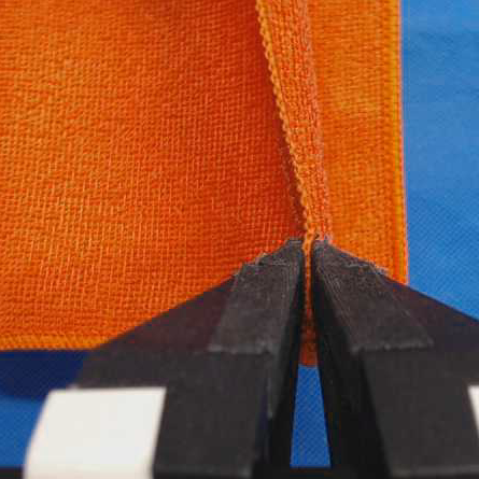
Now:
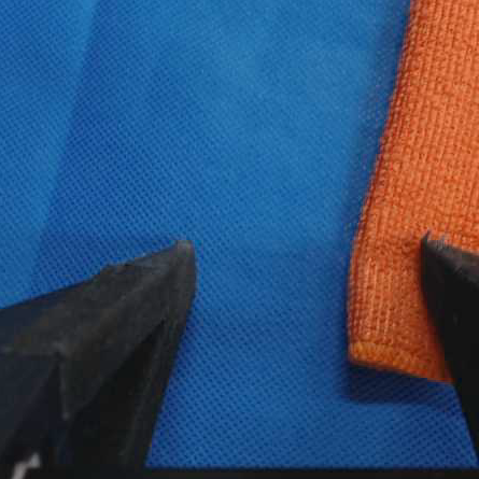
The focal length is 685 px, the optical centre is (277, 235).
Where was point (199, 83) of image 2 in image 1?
out of view
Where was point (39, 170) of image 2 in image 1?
out of view
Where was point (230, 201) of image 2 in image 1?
out of view
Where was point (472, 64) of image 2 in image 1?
[13, 120]
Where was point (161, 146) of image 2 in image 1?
out of view
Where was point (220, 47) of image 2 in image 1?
out of view
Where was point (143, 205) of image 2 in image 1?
out of view
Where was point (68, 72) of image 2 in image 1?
out of view
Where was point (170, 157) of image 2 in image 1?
out of view
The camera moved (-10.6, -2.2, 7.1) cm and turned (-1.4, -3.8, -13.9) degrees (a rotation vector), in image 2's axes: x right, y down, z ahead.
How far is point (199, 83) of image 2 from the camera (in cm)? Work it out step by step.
Same point in image 1: out of view, so can't triangulate
Depth by eye ≈ 17.3 cm
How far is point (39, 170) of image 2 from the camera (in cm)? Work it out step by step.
Same point in image 1: out of view, so can't triangulate
Depth by eye ≈ 17.3 cm
